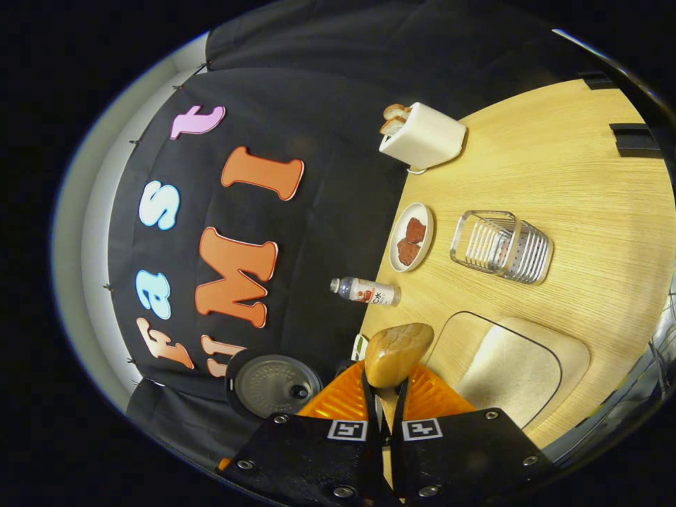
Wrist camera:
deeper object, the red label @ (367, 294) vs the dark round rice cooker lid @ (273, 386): The red label.
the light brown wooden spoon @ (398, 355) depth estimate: 3.6 inches.
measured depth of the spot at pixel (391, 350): 3.7 inches.
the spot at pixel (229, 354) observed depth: 32.9 inches.
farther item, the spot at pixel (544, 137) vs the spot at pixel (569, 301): The spot at pixel (544, 137).
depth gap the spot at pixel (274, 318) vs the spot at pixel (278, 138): 4.8 inches.
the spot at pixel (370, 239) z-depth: 33.1 inches.
